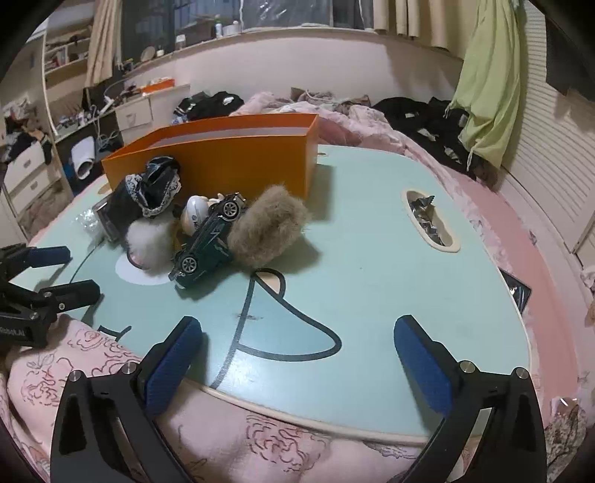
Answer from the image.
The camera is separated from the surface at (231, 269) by 14.9 cm.
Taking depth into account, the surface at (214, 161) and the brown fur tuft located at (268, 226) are 8.7 cm apart.
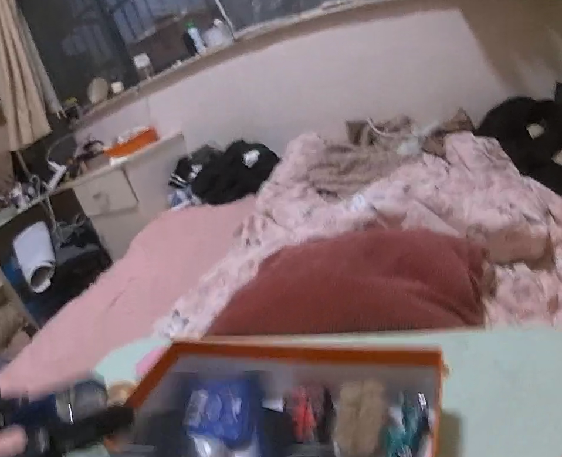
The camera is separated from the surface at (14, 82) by 153.3 cm.
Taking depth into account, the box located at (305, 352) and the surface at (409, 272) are 19.8 cm apart.
